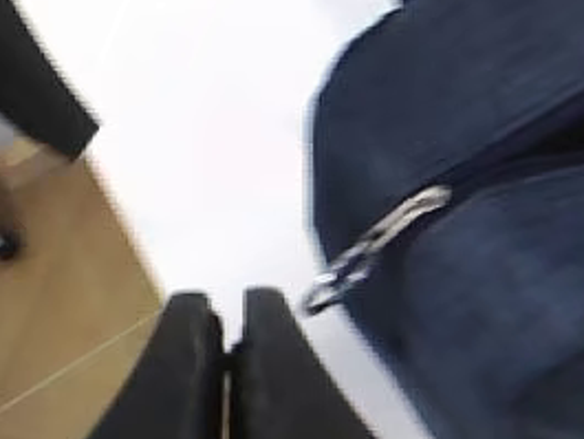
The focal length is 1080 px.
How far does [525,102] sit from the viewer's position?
0.281 metres

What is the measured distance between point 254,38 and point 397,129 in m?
0.304

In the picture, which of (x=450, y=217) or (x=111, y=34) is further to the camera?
(x=111, y=34)

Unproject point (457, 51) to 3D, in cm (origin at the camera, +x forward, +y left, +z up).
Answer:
(29.6, -4.5, 4.6)

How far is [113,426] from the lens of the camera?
0.089 metres

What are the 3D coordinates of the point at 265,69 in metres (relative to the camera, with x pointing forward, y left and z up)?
(0.567, 0.014, 0.079)

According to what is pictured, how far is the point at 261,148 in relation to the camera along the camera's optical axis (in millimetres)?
538

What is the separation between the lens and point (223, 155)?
0.542m

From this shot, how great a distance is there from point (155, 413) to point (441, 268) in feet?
0.637

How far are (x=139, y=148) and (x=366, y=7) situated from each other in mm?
142

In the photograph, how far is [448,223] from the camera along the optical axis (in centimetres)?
27.7

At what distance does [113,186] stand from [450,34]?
291mm

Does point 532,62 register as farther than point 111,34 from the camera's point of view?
No

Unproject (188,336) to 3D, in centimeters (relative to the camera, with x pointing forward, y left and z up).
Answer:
(10.4, 1.0, -1.1)

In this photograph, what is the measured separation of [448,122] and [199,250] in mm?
246

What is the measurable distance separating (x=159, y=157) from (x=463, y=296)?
0.306 metres

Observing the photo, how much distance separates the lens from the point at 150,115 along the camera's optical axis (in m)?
0.573

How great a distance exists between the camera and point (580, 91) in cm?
27.5

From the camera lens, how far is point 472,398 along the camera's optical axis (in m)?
0.290

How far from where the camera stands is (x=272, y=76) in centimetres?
56.4
